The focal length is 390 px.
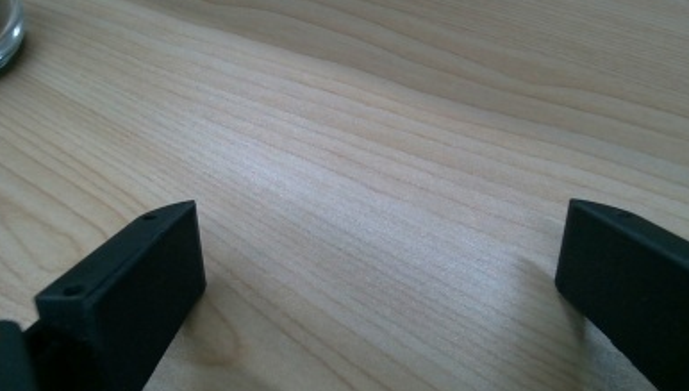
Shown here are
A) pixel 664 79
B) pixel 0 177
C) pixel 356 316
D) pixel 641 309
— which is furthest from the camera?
pixel 664 79

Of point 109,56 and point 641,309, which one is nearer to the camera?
point 641,309

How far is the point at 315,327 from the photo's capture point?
4.50 inches

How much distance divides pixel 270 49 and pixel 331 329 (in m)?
0.134

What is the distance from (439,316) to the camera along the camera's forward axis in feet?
0.382

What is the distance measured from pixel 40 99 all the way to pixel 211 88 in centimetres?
7.2

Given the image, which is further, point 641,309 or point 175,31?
point 175,31

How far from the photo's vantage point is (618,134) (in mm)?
158

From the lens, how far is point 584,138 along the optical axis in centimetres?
15.7

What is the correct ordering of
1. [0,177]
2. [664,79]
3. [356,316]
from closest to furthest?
[356,316], [0,177], [664,79]

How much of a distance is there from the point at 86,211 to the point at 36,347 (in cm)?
8.9

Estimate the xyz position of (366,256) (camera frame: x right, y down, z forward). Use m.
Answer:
(0.007, 0.020, 0.127)

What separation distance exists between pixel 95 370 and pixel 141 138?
4.44 inches

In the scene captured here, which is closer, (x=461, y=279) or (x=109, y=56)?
(x=461, y=279)

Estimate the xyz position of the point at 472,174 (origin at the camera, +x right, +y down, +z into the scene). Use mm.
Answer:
(48, -8, 146)

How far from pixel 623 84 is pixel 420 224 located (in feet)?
0.410

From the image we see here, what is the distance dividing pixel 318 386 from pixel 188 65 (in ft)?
0.485

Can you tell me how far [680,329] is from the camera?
0.064 meters

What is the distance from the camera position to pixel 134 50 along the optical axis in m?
0.182

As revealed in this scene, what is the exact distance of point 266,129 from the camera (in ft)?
0.512

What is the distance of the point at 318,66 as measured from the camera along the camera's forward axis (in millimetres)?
178

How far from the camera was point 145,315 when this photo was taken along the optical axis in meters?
0.071

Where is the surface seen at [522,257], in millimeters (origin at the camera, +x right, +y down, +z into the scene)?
(58, 20, 127)
